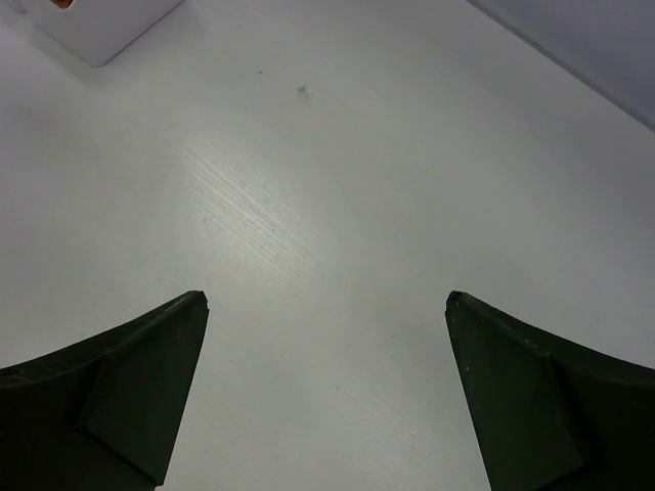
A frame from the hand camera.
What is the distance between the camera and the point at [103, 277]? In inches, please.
approx. 13.8in

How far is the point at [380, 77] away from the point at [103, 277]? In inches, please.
approx. 13.8in

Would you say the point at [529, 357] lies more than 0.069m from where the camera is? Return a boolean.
true

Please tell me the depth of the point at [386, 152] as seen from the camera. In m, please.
approx. 0.425m

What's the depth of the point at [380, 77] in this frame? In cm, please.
approx. 45.4cm

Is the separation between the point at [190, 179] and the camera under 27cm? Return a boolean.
false

